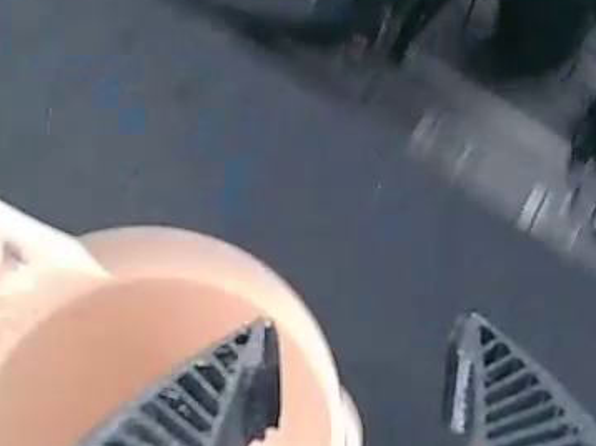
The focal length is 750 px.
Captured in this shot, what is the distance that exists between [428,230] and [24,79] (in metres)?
0.229

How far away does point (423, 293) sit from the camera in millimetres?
388

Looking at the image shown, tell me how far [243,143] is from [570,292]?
0.638 feet

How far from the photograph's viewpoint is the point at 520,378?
10.7cm

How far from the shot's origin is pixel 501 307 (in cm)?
39.3

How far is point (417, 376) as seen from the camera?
366mm

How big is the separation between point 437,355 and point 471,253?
0.063 metres

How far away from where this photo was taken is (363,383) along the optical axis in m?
0.359

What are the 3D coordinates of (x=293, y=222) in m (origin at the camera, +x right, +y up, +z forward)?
(-0.002, 0.000, 0.394)

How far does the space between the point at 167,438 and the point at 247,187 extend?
30.2cm

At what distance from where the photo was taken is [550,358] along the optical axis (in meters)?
0.384

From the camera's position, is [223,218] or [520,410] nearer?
[520,410]

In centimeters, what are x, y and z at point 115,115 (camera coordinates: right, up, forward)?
(-9.7, 5.7, 40.5)

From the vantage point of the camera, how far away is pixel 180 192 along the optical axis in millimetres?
390

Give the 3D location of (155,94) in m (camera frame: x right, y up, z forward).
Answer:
(-0.078, 0.070, 0.416)

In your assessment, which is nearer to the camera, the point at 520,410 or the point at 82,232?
the point at 520,410

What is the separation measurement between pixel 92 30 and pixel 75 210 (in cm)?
11.4

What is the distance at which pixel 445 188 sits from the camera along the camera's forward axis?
1.384 feet

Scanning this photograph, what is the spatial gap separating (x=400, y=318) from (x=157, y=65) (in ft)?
0.635

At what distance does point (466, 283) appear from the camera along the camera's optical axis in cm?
39.5

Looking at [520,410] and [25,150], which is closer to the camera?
[520,410]
